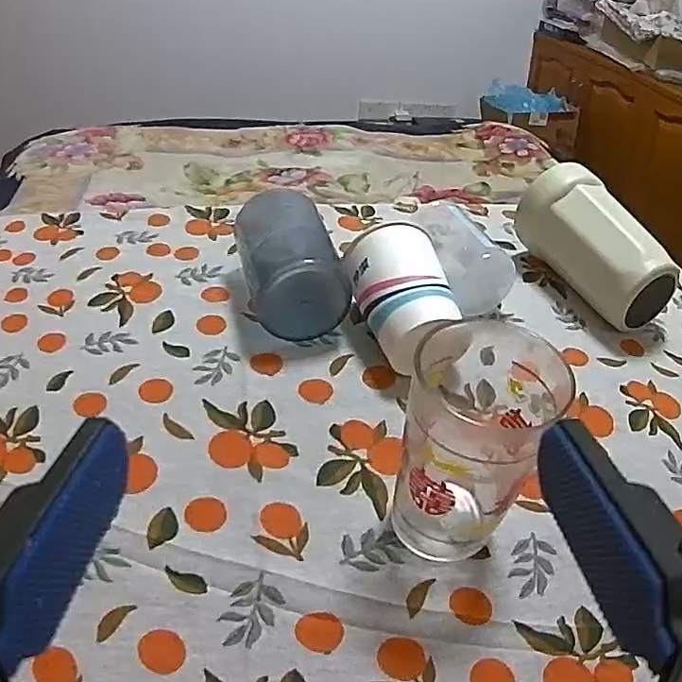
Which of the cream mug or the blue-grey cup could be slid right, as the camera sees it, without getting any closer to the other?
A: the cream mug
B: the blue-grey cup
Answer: A
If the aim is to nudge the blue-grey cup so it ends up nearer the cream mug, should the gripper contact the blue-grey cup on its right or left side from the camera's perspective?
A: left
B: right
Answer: A
